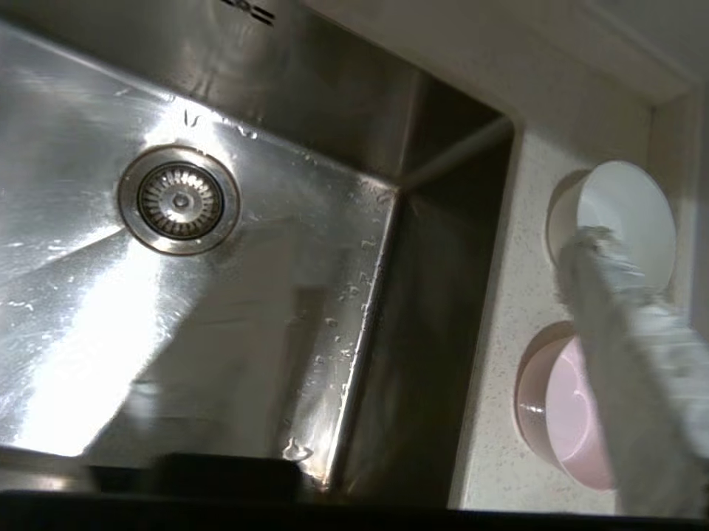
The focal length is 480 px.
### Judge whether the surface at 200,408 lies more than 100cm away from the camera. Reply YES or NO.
NO

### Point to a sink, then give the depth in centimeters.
59,295, 46.7cm

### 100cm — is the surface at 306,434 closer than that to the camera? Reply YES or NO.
YES

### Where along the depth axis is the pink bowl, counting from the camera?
Looks like 38.1cm.

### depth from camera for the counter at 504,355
37.4cm.

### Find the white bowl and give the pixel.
632,206

